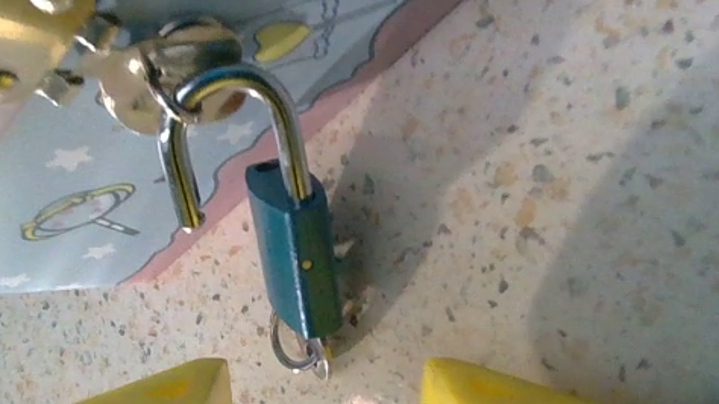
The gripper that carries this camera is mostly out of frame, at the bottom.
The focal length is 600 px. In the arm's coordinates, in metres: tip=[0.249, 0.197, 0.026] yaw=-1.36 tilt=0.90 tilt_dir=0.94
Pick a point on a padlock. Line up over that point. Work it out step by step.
Padlock: at (296, 243)
Where the gripper would land: (390, 371)
Error right in the picture: about -0.004 m
Error up in the picture: about 0.022 m
Picture right, in the arm's axes = (cos(yaw), sin(yaw)) = (cos(-1.36), sin(-1.36)) = (0.209, -0.978)
Picture up, in the arm's axes = (-sin(yaw), cos(yaw)) = (0.978, 0.209)
Move = error right * picture right + error up * picture up = -0.004 * (0.209, -0.978) + 0.022 * (0.978, 0.209) = (0.021, 0.009) m
Target = tip + move = (0.249, 0.197) + (0.021, 0.009) = (0.270, 0.206) m
Distance to move = sqrt(0.021^2 + 0.009^2) = 0.023 m
Lined up to begin with (within 0.02 m)? 0.023 >= 0.02, so no
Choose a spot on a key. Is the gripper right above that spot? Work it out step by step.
Key: at (317, 342)
Where the gripper would land: (390, 371)
Error right in the picture: about -0.013 m
Error up in the picture: about 0.005 m
Picture right, in the arm's axes = (cos(yaw), sin(yaw)) = (cos(-1.36), sin(-1.36)) = (0.209, -0.978)
Picture up, in the arm's axes = (-sin(yaw), cos(yaw)) = (0.978, 0.209)
Move = error right * picture right + error up * picture up = -0.013 * (0.209, -0.978) + 0.005 * (0.978, 0.209) = (0.002, 0.014) m
Target = tip + move = (0.249, 0.197) + (0.002, 0.014) = (0.251, 0.211) m
Distance to move = sqrt(0.002^2 + 0.014^2) = 0.014 m
Lined up (within 0.02 m)? 0.014 < 0.02, so yes
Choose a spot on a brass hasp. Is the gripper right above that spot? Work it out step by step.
Brass hasp: at (28, 40)
Where the gripper would land: (390, 371)
Error right in the picture: about -0.006 m
Error up in the picture: about 0.045 m
Picture right, in the arm's axes = (cos(yaw), sin(yaw)) = (cos(-1.36), sin(-1.36)) = (0.209, -0.978)
Picture up, in the arm's axes = (-sin(yaw), cos(yaw)) = (0.978, 0.209)
Move = error right * picture right + error up * picture up = -0.006 * (0.209, -0.978) + 0.045 * (0.978, 0.209) = (0.043, 0.015) m
Target = tip + move = (0.249, 0.197) + (0.043, 0.015) = (0.292, 0.212) m
Distance to move = sqrt(0.043^2 + 0.015^2) = 0.046 m
Lined up (within 0.02 m)? 0.046 >= 0.02, so no
